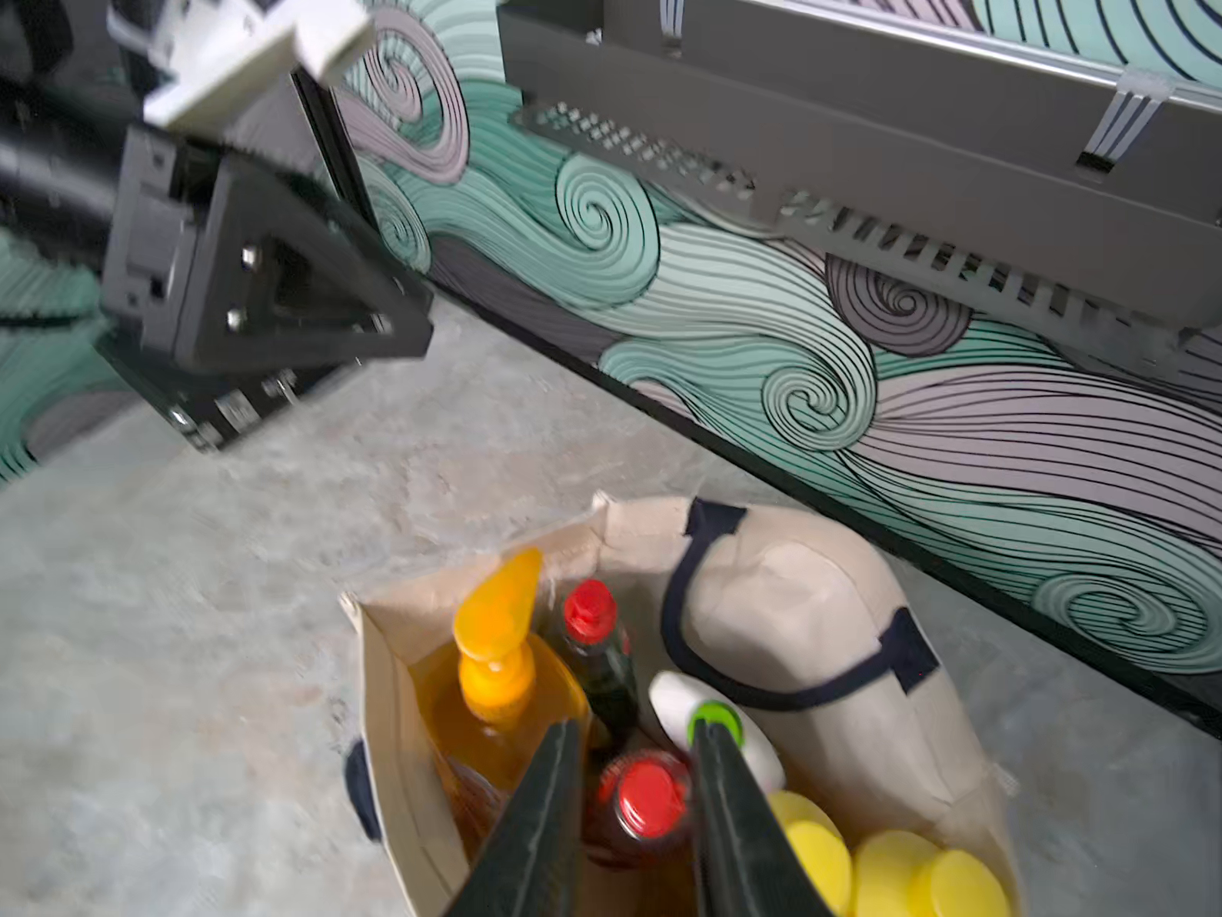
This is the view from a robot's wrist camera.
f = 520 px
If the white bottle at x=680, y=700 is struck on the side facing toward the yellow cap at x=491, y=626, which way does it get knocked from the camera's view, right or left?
right
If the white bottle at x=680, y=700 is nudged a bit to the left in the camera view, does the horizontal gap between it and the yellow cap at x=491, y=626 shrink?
yes
